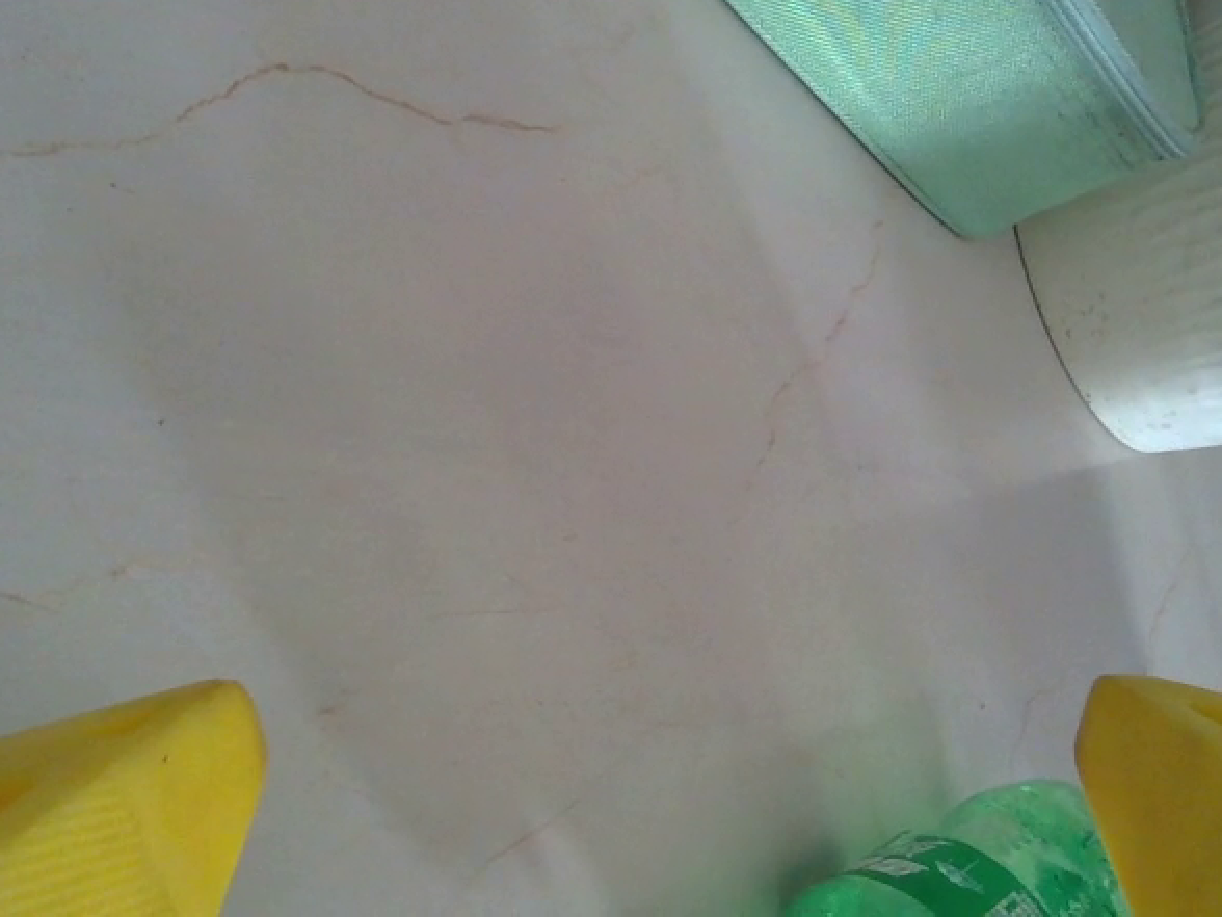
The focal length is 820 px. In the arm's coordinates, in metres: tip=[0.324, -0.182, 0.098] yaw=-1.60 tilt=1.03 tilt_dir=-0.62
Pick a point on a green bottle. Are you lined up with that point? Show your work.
Green bottle: at (963, 866)
Going straight down, the gripper lands at: (370, 716)
Error right in the picture ≈ 0.130 m
Error up in the picture ≈ -0.034 m
Picture right, in the arm's axes = (cos(yaw), sin(yaw)) = (cos(-1.60), sin(-1.60)) = (-0.029, -1.000)
Picture up, in the arm's axes = (-sin(yaw), cos(yaw)) = (1.000, -0.029)
Move = error right × picture right + error up × picture up = 0.130 × (-0.029, -1.000) + (-0.034) × (1.000, -0.029) = (-0.038, -0.129) m
Goal = tip + move = (0.324, -0.182) + (-0.038, -0.129) = (0.286, -0.311) m
Length of the move = √((-0.038)² + (-0.129)²) = 0.134 m
Lined up (within 0.02 m)? 0.134 ≥ 0.02, so no
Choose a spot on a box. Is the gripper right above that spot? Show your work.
Box: at (963, 65)
Going straight down, the gripper lands at: (370, 716)
Error right in the picture ≈ 0.160 m
Error up in the picture ≈ 0.207 m
Picture right, in the arm's axes = (cos(yaw), sin(yaw)) = (cos(-1.60), sin(-1.60)) = (-0.029, -1.000)
Picture up, in the arm's axes = (-sin(yaw), cos(yaw)) = (1.000, -0.029)
Move = error right × picture right + error up × picture up = 0.160 × (-0.029, -1.000) + 0.207 × (1.000, -0.029) = (0.202, -0.166) m
Goal = tip + move = (0.324, -0.182) + (0.202, -0.166) = (0.526, -0.348) m
Length of the move = √(0.202² + (-0.166)²) = 0.261 m
Lined up (within 0.02 m)? 0.261 ≥ 0.02, so no
